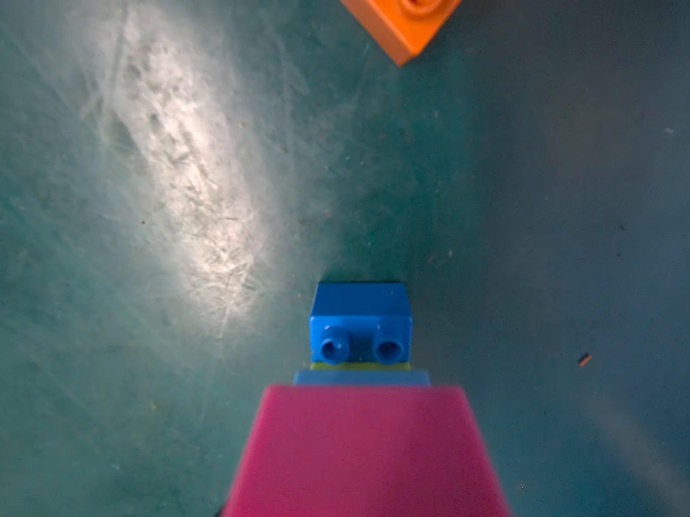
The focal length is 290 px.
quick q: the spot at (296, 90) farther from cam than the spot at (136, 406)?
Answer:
nope
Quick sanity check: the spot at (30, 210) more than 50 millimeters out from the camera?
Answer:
yep
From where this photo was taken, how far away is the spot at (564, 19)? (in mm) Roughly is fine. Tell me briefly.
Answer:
The spot at (564, 19) sits about 77 millimeters away.
